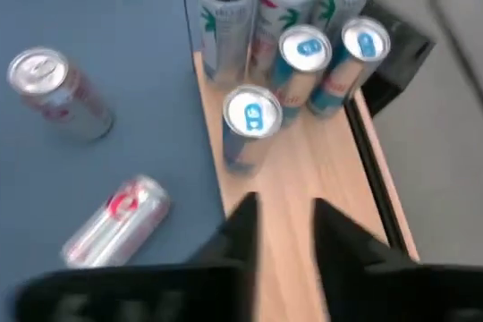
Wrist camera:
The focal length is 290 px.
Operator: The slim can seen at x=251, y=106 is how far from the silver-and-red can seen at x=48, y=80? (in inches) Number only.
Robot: 8.3
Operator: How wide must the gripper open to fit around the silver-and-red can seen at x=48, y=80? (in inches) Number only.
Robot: 2.3
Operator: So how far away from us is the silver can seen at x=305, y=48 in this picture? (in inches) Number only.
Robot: 10.8
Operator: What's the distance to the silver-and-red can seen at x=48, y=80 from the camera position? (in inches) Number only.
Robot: 11.4
